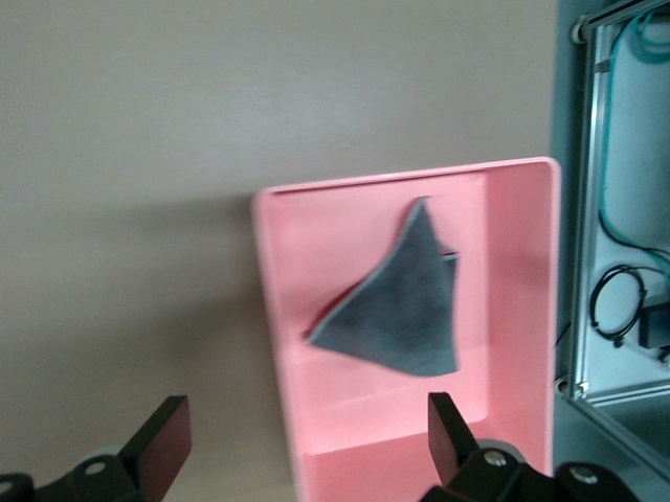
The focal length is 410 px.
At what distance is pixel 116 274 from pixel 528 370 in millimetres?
414

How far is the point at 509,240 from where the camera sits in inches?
15.74

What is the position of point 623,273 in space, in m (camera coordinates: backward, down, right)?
(-0.913, 0.048, 0.651)

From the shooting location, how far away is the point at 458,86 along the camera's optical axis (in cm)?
39.9

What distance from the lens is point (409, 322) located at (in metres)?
0.427

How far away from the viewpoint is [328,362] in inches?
16.98

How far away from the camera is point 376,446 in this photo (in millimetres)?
459

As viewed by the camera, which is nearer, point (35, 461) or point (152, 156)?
point (152, 156)

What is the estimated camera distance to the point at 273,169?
15.22 inches

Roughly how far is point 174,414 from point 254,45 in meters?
0.332

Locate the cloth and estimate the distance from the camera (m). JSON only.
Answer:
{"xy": [403, 315], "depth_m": 0.423}

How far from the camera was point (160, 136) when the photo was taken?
1.199 feet

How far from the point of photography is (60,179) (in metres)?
0.360

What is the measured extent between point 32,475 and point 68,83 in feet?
1.270

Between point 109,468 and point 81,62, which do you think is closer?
point 109,468

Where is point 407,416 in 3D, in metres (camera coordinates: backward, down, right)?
(-0.461, 0.188, 0.080)

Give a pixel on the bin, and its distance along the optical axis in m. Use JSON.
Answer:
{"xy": [513, 294], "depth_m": 0.406}

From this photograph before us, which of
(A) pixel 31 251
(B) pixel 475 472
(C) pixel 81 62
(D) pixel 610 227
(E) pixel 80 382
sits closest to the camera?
(B) pixel 475 472

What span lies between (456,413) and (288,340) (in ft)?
1.007
